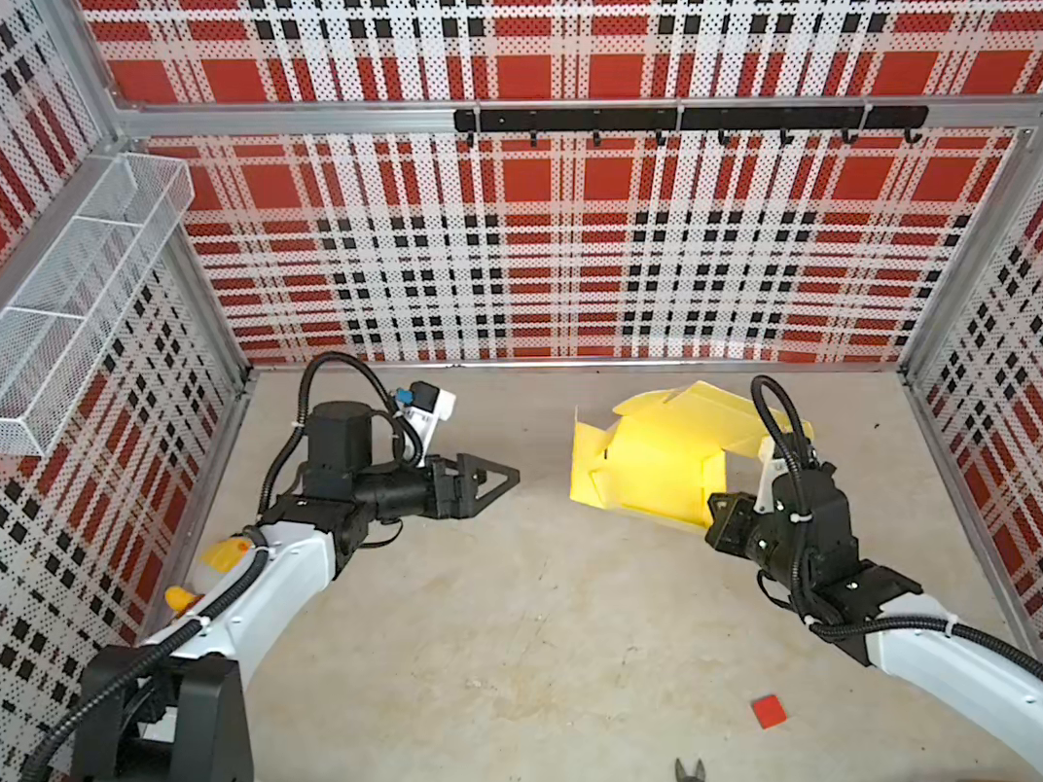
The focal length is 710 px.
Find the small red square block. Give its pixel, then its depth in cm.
(769, 709), 86.8 cm
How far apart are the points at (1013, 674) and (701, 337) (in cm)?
84.2
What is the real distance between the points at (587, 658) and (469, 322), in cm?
60.7
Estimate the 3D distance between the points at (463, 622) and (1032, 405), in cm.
83.2
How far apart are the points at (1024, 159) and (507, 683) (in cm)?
96.0
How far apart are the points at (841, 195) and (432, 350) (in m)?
0.705
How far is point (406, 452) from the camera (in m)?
0.743
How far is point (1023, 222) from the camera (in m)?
0.997
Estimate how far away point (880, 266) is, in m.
1.129
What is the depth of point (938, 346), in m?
1.192
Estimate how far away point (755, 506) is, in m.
0.766
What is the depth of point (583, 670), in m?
0.901
